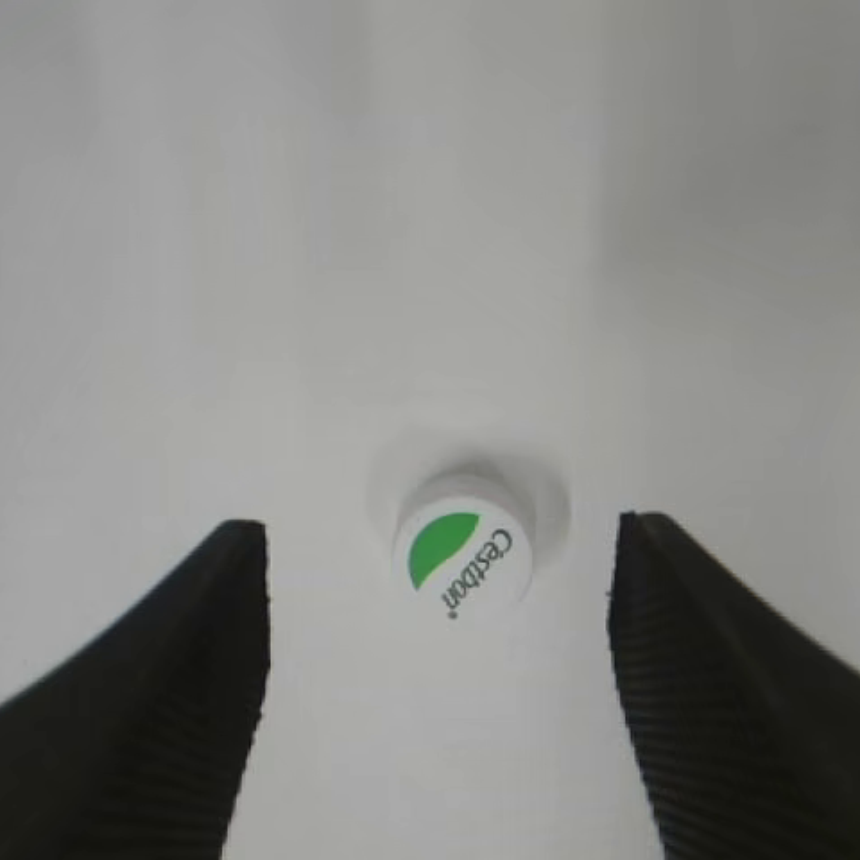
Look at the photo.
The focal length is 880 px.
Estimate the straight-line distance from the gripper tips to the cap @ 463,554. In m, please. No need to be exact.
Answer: 0.08 metres
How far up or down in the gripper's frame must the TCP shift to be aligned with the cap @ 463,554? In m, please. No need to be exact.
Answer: down 0.04 metres
